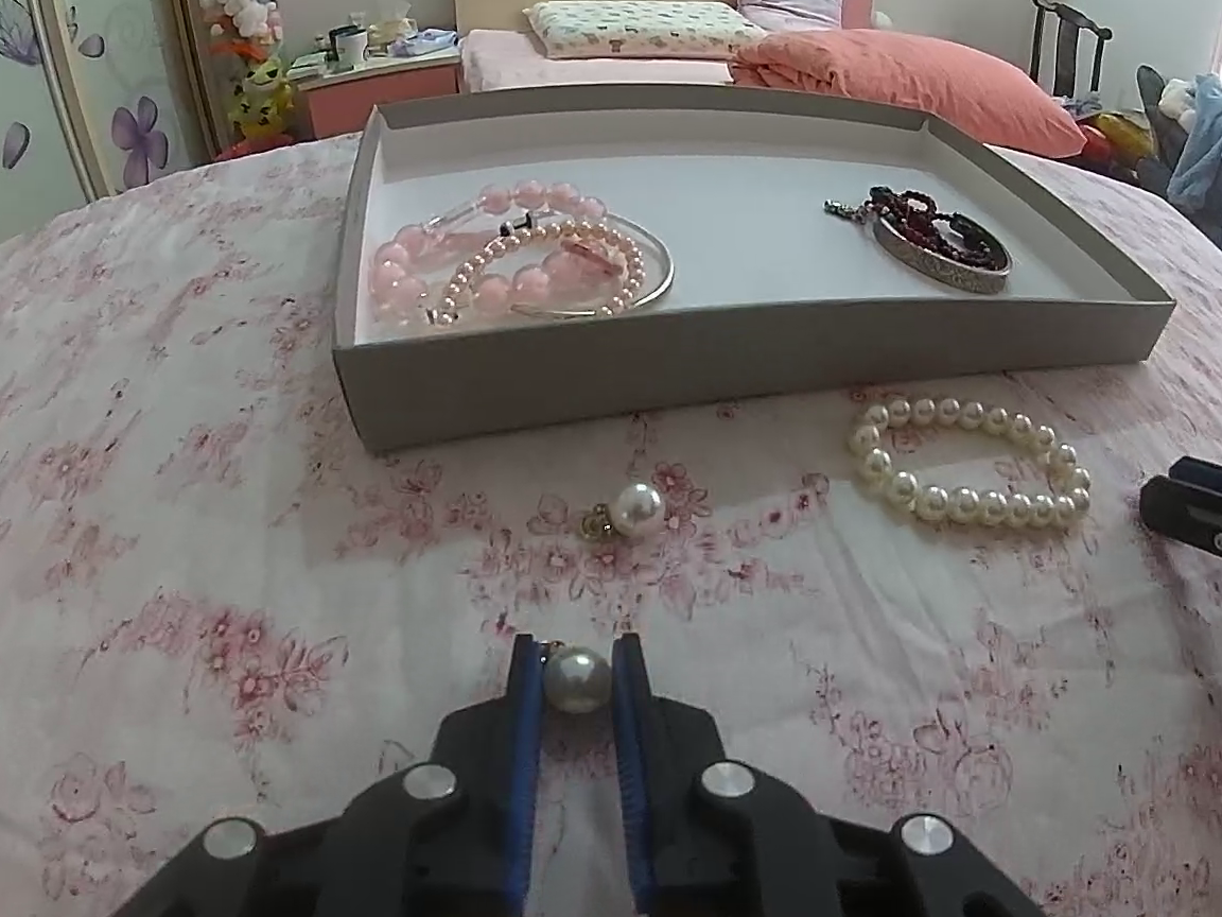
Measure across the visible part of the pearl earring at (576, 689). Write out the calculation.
Actual span ≈ 1.4 cm
Edges: (575, 715), (578, 646)
Apparent span = √((578 − 575)² + (715 − 646)²) = 69 px
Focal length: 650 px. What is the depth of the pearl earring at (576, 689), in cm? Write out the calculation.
Depth = focal length × actual span ÷ apparent span = 650 × 1.4 ÷ 69 = 13.2 cm
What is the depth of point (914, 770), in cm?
11.5
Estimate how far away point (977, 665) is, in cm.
12.9
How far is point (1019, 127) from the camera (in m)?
0.97
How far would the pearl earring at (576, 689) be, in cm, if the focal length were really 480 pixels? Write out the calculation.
Depth = focal length × actual span ÷ apparent span = 480 × 1.4 ÷ 69 = 9.7 cm
